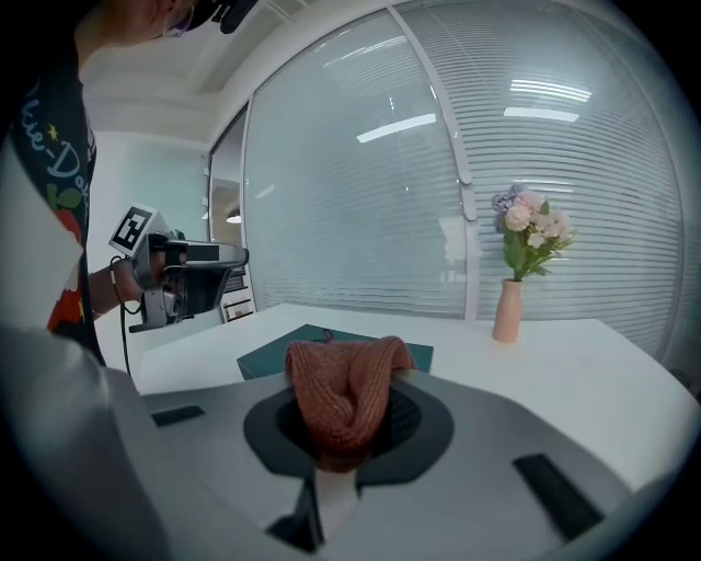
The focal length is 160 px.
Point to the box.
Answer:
(328, 336)

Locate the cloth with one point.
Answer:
(341,392)

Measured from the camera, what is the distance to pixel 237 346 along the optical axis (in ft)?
1.26

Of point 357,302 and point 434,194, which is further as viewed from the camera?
point 357,302

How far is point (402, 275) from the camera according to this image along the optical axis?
1.655 feet

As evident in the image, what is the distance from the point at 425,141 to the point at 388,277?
445mm

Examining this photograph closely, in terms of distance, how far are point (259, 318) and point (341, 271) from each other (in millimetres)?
379

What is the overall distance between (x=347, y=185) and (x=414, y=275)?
0.39 m

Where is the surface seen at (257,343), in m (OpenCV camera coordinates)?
(-0.259, 0.180, 0.404)

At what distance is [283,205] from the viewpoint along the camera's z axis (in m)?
0.72

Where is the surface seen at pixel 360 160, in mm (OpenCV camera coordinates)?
(32, -410, 503)

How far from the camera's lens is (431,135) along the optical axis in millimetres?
377

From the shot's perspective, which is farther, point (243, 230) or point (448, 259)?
point (243, 230)

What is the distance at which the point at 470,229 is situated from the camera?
14.75 inches

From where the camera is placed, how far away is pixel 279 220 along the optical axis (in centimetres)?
74.7

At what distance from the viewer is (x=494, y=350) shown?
264 mm

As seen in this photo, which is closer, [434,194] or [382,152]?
[434,194]

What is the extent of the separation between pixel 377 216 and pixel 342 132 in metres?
0.38

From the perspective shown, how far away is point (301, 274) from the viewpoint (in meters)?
0.72
